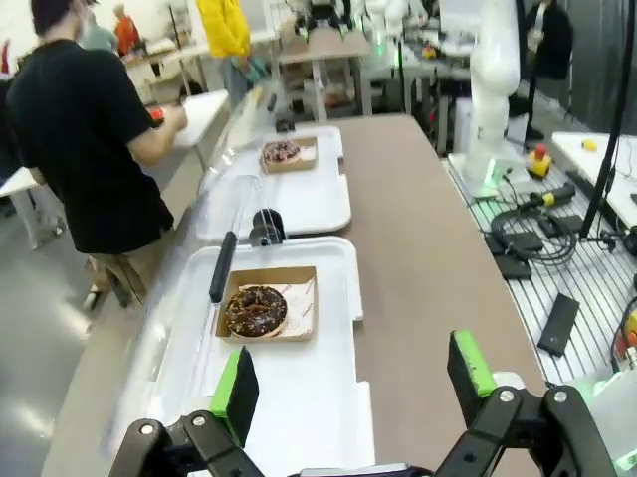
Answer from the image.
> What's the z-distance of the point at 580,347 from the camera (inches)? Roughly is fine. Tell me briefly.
The depth at the point at 580,347 is 24 in.
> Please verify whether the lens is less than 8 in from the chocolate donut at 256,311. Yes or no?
No
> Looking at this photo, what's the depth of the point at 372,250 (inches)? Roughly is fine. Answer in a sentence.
The distance between the lens and the point at 372,250 is 26 in.
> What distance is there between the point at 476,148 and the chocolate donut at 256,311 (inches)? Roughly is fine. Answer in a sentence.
The distance of the point at 476,148 from the chocolate donut at 256,311 is about 38 in.
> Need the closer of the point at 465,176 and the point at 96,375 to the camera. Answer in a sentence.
Between the point at 465,176 and the point at 96,375, the one closer to the camera is the point at 465,176.
